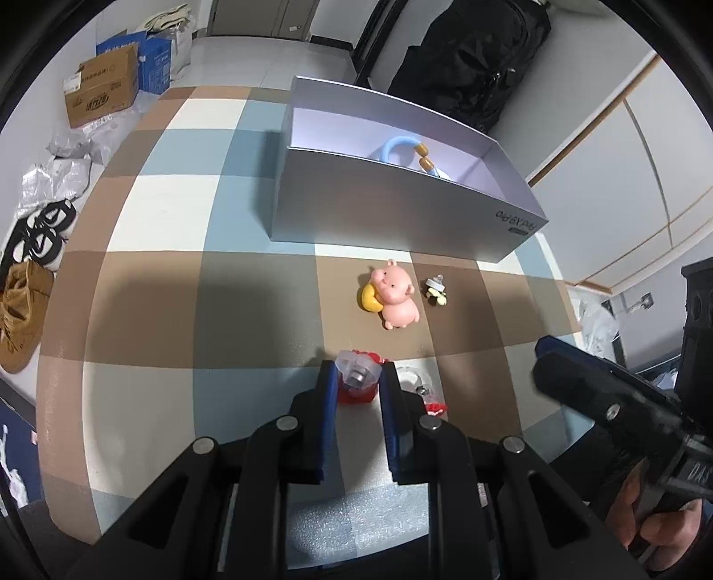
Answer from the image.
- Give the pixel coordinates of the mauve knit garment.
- There isn't a mauve knit garment in this view.
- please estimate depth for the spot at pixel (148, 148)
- 5.4 inches
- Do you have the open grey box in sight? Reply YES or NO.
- YES
